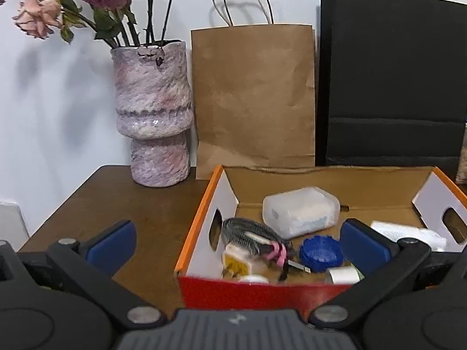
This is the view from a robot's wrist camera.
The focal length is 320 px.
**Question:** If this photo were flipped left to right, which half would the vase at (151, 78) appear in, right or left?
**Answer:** Right

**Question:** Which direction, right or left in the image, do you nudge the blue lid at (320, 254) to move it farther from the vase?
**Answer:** Right

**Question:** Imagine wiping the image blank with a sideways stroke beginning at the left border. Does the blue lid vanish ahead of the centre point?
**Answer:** No

